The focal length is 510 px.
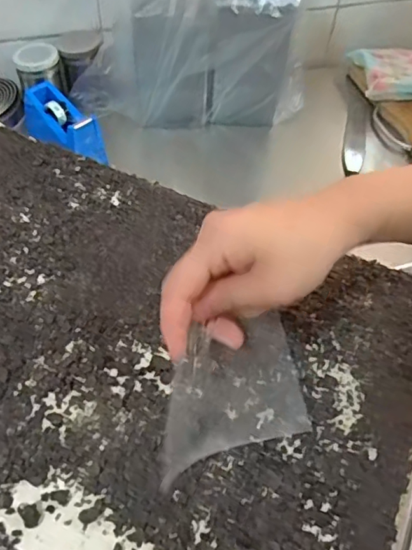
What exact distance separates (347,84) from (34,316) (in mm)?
737

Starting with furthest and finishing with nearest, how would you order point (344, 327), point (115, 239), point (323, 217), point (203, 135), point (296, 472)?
point (203, 135), point (115, 239), point (344, 327), point (296, 472), point (323, 217)

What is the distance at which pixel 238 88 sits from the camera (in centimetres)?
75.2

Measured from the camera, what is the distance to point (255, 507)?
314 mm

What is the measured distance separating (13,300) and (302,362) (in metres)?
0.23

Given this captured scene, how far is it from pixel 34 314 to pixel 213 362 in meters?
0.15

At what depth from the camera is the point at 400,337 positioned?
0.38 meters

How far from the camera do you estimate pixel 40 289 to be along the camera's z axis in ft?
1.33

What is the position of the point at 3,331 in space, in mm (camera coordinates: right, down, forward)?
(-155, 43, 379)

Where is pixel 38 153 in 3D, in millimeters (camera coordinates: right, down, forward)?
(-170, -123, 498)

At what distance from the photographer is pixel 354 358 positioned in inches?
14.77

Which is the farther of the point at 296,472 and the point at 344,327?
the point at 344,327

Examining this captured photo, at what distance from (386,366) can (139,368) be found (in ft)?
0.58

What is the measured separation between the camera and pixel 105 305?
1.293ft

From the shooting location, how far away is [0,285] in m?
0.41

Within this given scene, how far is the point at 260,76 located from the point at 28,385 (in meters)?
0.57

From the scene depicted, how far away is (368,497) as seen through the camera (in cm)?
32.0

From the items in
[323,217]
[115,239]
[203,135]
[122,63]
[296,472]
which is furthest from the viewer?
[203,135]

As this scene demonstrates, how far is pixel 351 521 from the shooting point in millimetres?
312

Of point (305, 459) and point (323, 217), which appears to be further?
point (305, 459)

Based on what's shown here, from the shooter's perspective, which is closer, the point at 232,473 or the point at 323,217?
the point at 323,217

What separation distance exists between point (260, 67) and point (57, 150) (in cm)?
36.0

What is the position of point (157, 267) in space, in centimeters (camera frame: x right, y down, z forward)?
(-4.2, -0.7, 42.1)
